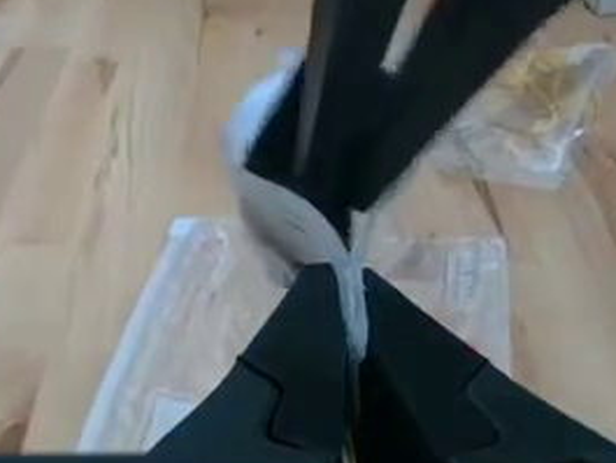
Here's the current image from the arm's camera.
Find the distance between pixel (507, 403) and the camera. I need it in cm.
6.8
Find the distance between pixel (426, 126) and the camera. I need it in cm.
13.3
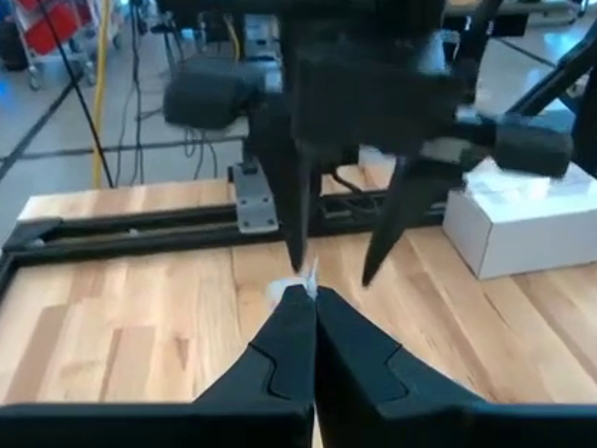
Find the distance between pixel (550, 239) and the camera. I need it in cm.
52.0
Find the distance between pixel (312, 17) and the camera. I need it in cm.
20.1
